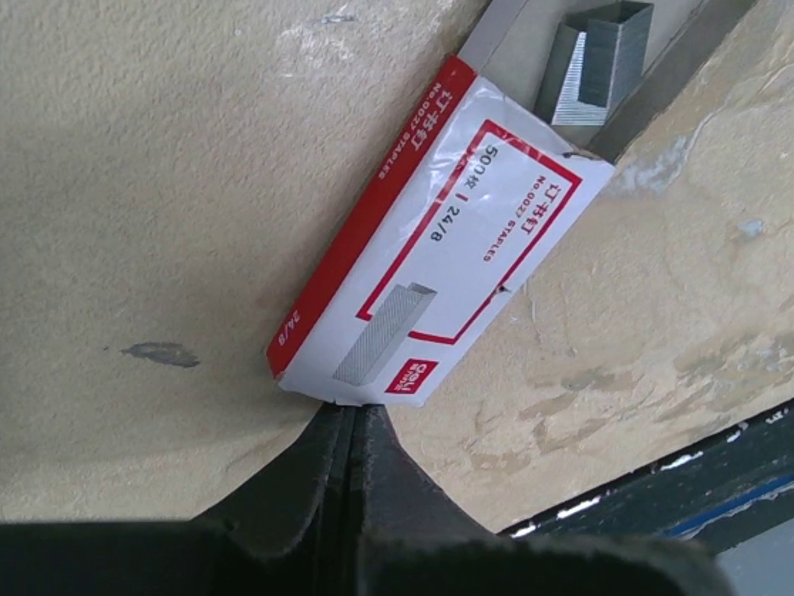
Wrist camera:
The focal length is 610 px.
Input: Camera-to-box range? I need it in cm. Answer in JSON.
Output: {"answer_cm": 10.8}
Input: Determine the length of the box. I need it in cm. Answer in JSON.
Output: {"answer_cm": 6.8}
